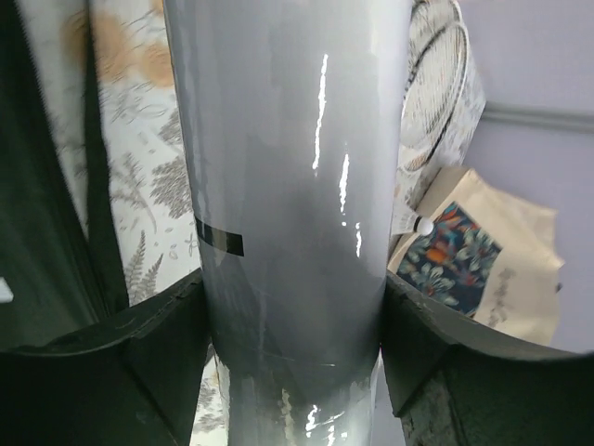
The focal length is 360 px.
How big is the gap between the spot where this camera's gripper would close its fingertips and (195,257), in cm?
19.2

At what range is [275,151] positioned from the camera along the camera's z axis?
7.9cm

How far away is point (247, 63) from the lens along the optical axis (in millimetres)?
73

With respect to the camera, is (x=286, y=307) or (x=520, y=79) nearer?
(x=286, y=307)

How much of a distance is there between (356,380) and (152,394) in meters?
0.062

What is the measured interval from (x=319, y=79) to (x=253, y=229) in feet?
0.122

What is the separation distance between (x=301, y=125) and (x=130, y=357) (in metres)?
0.059

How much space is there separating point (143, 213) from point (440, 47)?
1.660 ft

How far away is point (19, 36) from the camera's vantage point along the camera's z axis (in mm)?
183

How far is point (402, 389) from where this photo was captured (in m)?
0.105

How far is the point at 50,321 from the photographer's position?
9.12 inches

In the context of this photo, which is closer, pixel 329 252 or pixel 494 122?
pixel 329 252

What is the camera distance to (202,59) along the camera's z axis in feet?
0.250

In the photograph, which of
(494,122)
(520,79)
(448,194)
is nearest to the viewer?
(448,194)

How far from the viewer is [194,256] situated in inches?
12.52

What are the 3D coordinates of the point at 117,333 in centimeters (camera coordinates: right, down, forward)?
(-3.9, 2.3, 7.8)

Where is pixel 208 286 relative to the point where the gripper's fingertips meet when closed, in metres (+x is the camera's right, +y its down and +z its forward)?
(-0.025, -0.001, -0.040)

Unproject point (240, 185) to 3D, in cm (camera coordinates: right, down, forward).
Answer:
(-1.3, -1.0, 8.4)

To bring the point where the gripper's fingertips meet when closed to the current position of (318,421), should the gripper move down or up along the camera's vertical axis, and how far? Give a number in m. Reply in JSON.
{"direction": "down", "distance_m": 0.042}

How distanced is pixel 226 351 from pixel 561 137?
2.911ft

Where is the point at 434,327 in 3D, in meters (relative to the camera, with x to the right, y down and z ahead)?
(0.032, 0.024, 0.084)

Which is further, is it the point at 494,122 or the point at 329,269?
the point at 494,122

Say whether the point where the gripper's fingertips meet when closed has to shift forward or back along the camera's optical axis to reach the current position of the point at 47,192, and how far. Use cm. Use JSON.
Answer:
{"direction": "forward", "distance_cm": 5.9}

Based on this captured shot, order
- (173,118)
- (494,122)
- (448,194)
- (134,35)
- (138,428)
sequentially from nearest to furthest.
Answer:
(138,428) → (134,35) → (173,118) → (448,194) → (494,122)

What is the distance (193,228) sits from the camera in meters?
0.308

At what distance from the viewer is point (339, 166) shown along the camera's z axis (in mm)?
83

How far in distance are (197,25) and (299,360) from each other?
0.088m
